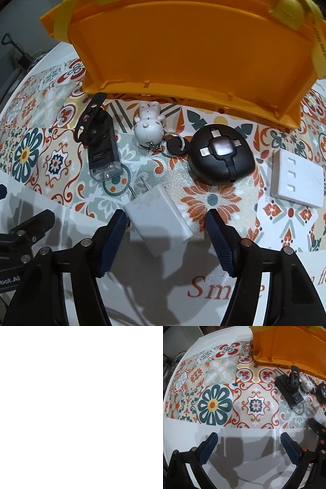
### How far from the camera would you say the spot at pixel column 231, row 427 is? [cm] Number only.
14.2

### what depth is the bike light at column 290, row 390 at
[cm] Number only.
11.3

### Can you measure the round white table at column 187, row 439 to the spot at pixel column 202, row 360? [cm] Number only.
25.6

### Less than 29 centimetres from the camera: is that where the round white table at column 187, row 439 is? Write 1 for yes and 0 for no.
1

